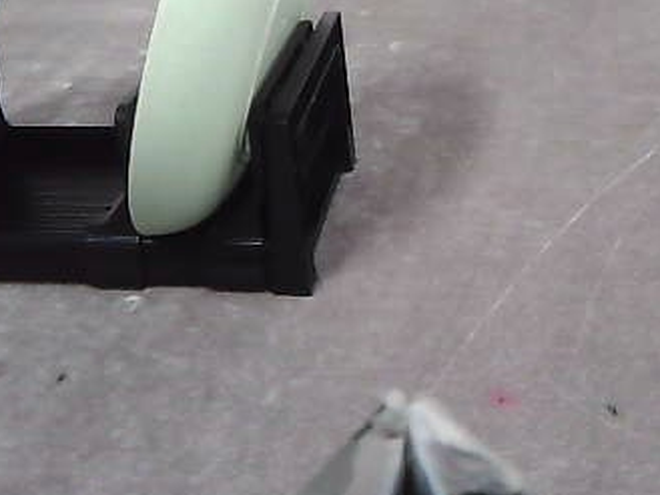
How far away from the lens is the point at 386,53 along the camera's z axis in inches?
22.62

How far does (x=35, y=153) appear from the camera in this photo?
47.6 centimetres

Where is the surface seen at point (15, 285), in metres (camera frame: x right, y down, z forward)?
(-0.131, 0.016, 0.393)

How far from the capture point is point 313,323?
35.1 cm

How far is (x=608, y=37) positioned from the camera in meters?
0.56

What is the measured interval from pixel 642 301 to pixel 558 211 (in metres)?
0.07

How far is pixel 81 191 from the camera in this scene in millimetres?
450

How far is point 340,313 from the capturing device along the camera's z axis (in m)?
0.35

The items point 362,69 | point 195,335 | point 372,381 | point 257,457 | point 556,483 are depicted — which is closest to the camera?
point 556,483

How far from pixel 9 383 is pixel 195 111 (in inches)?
4.94

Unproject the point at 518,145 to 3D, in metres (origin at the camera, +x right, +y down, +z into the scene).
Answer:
(0.096, -0.052, 0.454)

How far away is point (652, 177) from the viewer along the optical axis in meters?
0.41

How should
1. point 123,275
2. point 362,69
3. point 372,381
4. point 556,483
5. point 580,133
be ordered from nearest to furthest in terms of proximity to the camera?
1. point 556,483
2. point 372,381
3. point 123,275
4. point 580,133
5. point 362,69

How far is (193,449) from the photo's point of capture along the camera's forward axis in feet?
0.99

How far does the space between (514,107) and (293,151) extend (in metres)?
0.20

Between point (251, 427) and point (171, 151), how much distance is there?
9.6 cm

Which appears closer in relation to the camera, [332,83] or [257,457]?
[257,457]

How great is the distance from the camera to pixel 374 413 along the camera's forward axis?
305 mm

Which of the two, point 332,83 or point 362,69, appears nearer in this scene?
point 332,83

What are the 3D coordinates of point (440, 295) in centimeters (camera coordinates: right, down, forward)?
(4.4, 1.9, 35.7)

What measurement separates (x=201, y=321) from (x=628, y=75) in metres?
0.30

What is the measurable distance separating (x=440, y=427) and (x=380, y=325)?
0.746 ft
